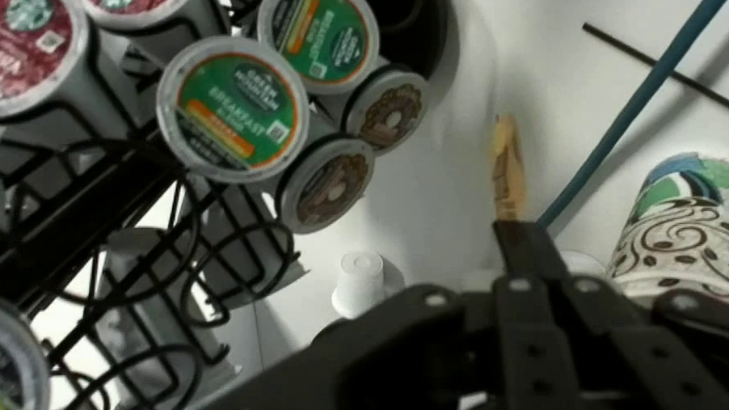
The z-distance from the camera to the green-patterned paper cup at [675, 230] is 26 centimeters.
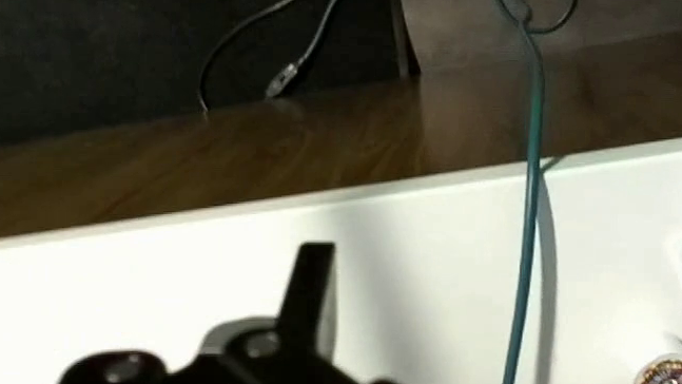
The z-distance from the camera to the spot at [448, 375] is 56 centimeters.
